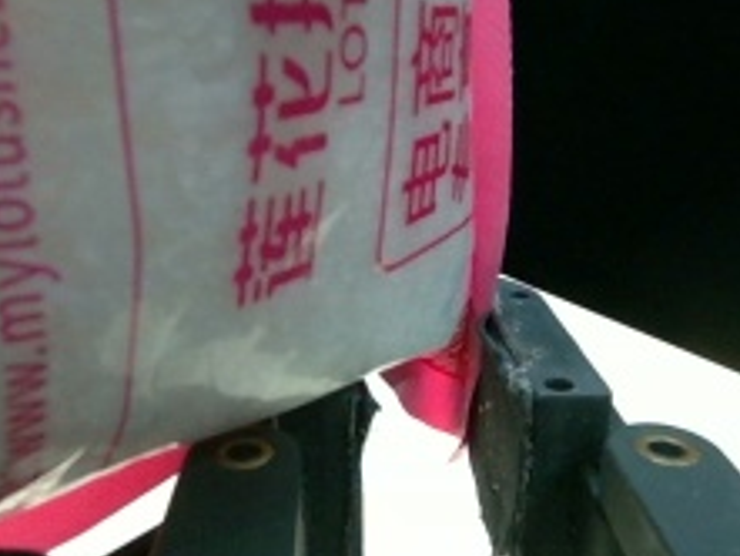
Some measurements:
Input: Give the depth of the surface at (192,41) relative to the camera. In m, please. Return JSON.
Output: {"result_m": 0.052}
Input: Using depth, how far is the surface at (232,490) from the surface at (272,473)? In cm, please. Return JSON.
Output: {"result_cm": 0.4}
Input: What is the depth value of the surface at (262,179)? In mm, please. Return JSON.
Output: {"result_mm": 60}
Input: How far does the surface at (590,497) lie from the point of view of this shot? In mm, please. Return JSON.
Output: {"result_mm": 73}
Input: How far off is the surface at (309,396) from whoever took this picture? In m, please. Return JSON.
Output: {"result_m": 0.077}
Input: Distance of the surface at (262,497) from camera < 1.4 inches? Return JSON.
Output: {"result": false}
